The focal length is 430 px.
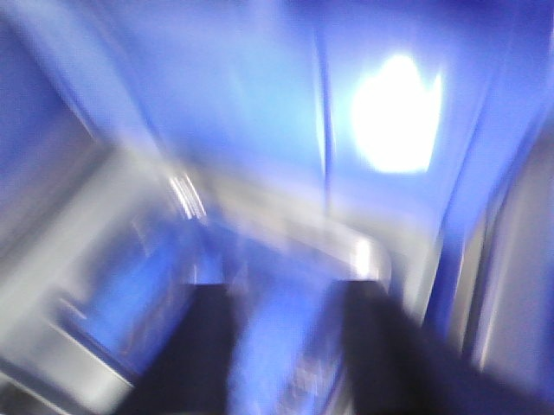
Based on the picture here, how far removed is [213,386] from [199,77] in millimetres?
283

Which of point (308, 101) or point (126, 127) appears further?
point (126, 127)

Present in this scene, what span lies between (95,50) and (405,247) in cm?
30.8

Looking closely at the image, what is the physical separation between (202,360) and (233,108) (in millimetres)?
272

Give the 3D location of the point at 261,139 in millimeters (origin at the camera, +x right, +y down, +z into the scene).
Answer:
(-11, -44, 344)

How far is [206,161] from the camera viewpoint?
40.7 centimetres

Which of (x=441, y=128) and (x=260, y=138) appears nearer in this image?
(x=441, y=128)

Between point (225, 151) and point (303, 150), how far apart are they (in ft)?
0.274

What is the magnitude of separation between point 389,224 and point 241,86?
0.158m

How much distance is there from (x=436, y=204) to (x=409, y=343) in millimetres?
247

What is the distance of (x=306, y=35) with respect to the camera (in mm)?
251

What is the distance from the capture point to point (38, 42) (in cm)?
41.2

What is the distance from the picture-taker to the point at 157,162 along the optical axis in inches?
17.92

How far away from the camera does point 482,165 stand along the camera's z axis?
270mm

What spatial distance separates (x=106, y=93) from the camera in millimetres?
415

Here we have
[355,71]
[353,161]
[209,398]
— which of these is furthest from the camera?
[353,161]

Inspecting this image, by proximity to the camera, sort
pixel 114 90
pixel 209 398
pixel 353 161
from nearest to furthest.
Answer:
pixel 209 398, pixel 353 161, pixel 114 90

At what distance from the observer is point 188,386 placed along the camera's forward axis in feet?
0.238

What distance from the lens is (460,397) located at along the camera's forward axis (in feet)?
0.216

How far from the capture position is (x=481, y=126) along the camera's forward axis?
0.811ft

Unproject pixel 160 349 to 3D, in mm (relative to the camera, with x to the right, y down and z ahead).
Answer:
(-23, 31, 84)

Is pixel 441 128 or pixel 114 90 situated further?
pixel 114 90

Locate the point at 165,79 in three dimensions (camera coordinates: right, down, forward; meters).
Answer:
(-0.089, -0.093, 0.348)
